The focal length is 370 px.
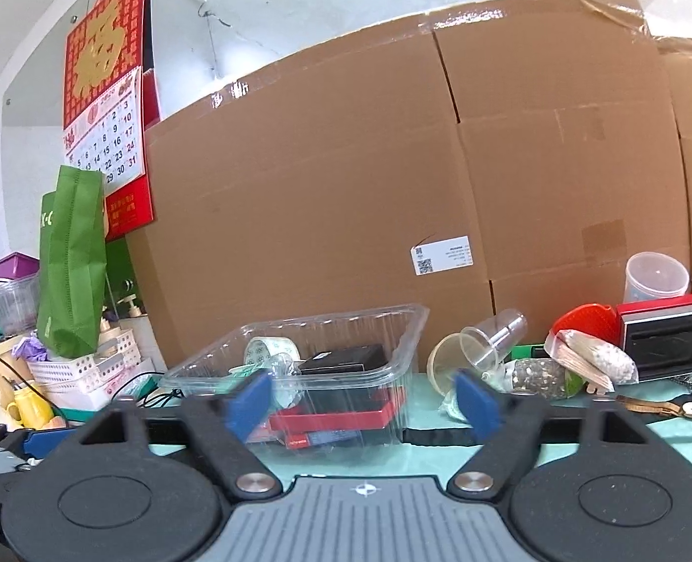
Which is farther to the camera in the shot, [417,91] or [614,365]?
[417,91]

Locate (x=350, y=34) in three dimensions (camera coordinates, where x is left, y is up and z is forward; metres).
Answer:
(-0.002, 0.349, 0.443)

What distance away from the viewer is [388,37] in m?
0.429

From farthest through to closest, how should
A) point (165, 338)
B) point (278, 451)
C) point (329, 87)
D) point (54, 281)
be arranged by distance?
1. point (165, 338)
2. point (54, 281)
3. point (329, 87)
4. point (278, 451)

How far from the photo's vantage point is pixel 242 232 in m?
0.578

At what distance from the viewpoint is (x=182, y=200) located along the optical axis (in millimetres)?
605

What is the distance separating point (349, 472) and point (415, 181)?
1.199ft

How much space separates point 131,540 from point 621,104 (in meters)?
0.583

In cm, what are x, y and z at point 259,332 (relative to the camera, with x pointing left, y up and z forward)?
(14.0, -8.3, 59.0)

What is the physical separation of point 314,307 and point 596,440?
52.1 cm

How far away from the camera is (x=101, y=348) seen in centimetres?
66.7

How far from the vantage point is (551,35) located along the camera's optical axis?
0.360 meters

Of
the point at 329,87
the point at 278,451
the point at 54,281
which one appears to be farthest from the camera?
the point at 54,281

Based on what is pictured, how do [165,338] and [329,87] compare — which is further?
[165,338]

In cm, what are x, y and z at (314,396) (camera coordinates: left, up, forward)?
(3.2, -11.6, 36.5)

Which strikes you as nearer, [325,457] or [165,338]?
[325,457]

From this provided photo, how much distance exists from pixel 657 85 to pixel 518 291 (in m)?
0.382

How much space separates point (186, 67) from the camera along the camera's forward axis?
53.74 inches

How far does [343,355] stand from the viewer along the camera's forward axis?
0.479m

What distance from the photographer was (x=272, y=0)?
51.96 inches

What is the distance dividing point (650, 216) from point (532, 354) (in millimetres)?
266

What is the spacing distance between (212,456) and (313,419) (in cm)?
33.9

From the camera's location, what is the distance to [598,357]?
1.065 feet
